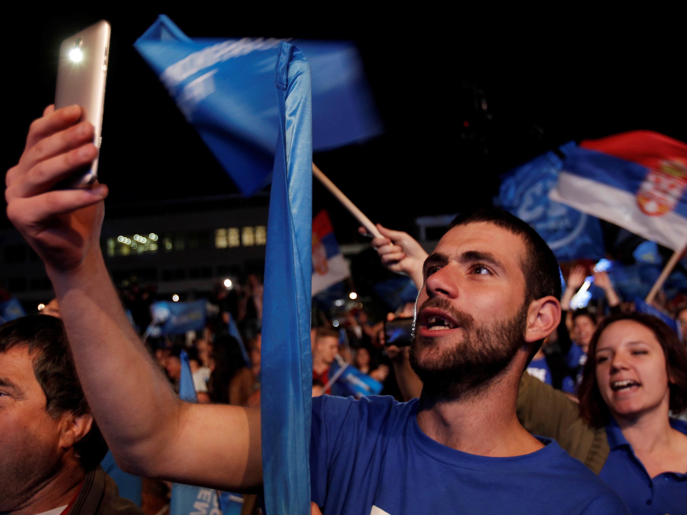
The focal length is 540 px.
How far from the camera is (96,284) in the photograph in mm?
1242

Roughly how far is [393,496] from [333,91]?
1.83 m

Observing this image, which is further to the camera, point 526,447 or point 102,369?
point 526,447

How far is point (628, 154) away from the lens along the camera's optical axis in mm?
5137

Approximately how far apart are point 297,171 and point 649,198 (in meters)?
4.43

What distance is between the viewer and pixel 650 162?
4.95 m

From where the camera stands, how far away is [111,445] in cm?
129

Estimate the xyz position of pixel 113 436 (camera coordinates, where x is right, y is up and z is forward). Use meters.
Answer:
(-0.55, -0.42, 1.27)

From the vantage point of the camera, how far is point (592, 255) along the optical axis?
6719 millimetres

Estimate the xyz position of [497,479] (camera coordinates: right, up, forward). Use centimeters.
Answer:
(45, -65, 157)

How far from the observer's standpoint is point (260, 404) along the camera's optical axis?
1.42m

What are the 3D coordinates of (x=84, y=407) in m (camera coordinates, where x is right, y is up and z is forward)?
(-1.05, -0.60, 2.17)

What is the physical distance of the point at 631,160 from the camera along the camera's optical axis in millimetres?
5098

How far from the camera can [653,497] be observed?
253cm

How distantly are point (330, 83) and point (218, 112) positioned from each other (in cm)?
56

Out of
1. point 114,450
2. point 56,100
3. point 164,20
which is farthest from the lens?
point 164,20

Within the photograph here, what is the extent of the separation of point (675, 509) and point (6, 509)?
111 inches

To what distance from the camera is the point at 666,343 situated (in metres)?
3.00

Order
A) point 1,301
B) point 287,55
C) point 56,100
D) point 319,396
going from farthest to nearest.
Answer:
point 1,301
point 319,396
point 287,55
point 56,100

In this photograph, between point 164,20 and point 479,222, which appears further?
point 164,20

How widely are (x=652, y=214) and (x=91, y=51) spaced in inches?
197

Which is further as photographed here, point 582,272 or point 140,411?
point 582,272

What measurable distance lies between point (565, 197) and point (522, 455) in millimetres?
4434
